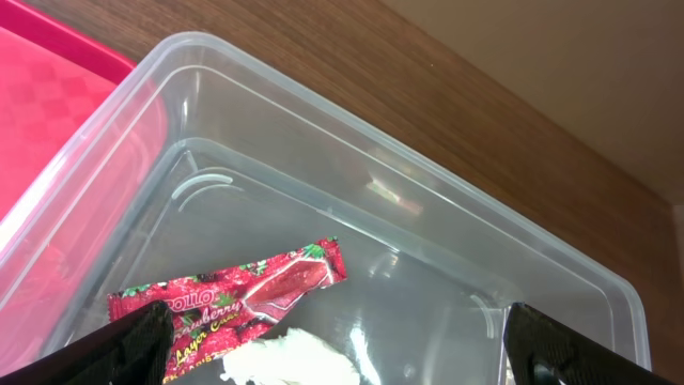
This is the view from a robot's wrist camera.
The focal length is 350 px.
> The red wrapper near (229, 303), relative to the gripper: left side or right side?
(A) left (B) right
A
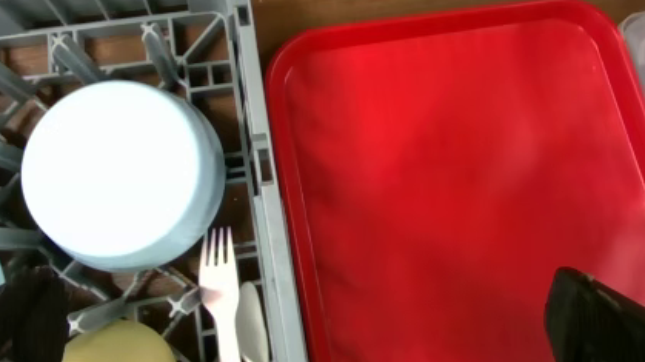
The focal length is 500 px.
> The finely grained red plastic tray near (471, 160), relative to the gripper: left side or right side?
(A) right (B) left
A
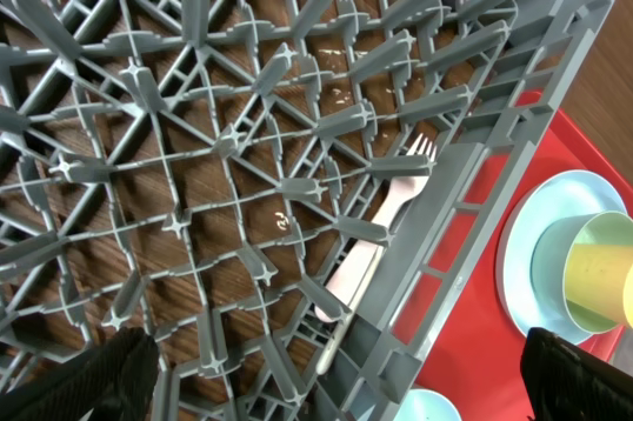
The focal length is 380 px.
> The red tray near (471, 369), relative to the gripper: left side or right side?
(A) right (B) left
A
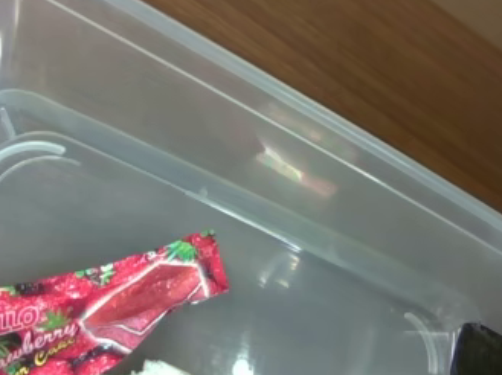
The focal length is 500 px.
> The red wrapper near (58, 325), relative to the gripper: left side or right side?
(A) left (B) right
A
